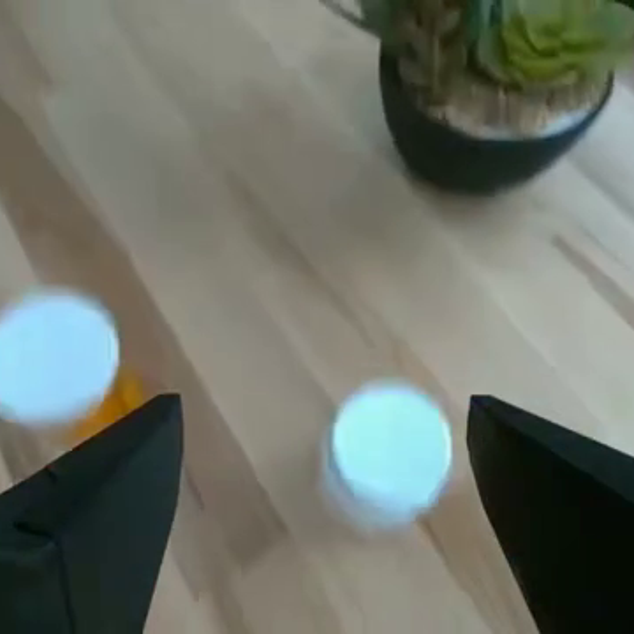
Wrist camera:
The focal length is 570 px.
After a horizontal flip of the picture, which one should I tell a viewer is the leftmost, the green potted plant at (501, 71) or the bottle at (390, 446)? the green potted plant
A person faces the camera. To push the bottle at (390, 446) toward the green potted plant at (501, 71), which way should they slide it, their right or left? left
